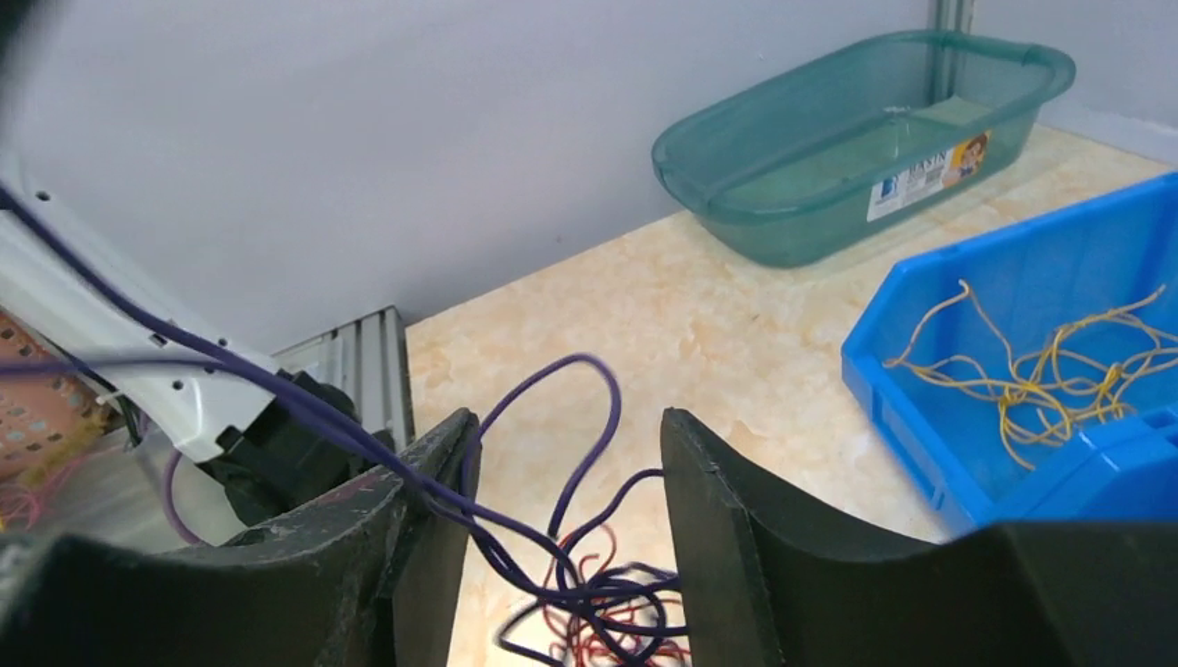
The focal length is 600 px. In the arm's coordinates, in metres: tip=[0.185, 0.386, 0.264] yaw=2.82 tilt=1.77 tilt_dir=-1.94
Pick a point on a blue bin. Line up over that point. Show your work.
Blue bin: pixel (1081, 260)
Where the gripper would land: below the image
Offset right in the image ≈ 0.282 m
Offset up in the image ≈ 0.217 m
Image right, in the arm's axes = (cos(yaw), sin(yaw)) = (cos(2.82), sin(2.82)) = (-0.949, 0.316)
Image up, in the arm's axes = (-sin(yaw), cos(yaw)) = (-0.316, -0.949)
Move = offset right * image right + offset up * image up = 0.282 * (-0.949, 0.316) + 0.217 * (-0.316, -0.949) = (-0.336, -0.117) m
Target = tip + move = (0.185, 0.386) + (-0.336, -0.117) = (-0.151, 0.269) m
Distance to move = sqrt((-0.336)^2 + (-0.117)^2) = 0.356 m
Lined up before the move (within 0.02 m)? 0.356 >= 0.02, so no
